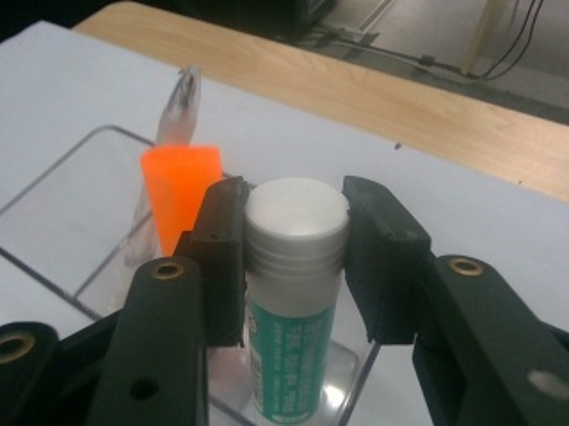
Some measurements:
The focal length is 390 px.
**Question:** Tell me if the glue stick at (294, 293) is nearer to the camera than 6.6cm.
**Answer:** No.

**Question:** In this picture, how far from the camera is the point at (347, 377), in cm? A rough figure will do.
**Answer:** Depth: 19cm.

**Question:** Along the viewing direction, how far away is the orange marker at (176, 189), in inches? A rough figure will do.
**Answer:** Somewhere near 5in.

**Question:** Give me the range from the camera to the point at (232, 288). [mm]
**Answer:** I'd say 77mm.

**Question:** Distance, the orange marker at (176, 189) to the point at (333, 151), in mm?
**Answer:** Around 178mm, point to point.

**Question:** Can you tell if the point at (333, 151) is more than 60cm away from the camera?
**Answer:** No.

